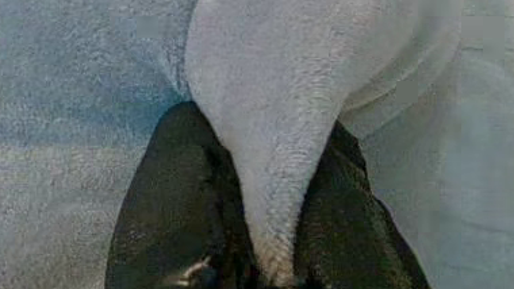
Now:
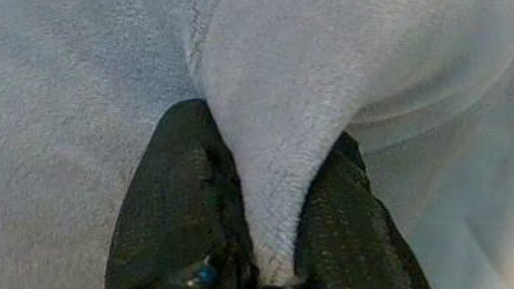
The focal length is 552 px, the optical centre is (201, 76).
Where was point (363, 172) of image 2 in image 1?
on the gripper
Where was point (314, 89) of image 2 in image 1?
moved
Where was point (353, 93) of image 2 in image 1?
moved
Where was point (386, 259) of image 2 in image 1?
on the gripper
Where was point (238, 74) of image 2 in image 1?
moved
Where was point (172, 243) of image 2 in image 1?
on the gripper
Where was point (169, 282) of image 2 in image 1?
on the gripper
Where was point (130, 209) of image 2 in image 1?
on the gripper
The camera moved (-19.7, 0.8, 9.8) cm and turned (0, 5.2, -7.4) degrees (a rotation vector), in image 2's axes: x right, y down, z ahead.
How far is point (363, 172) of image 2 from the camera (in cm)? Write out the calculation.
Same point in image 1: it moves with the camera, so can't triangulate
Depth ≈ 7.2 cm
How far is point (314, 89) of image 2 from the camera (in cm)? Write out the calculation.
Same point in image 1: it moved, so can't triangulate
Depth ≈ 7.2 cm
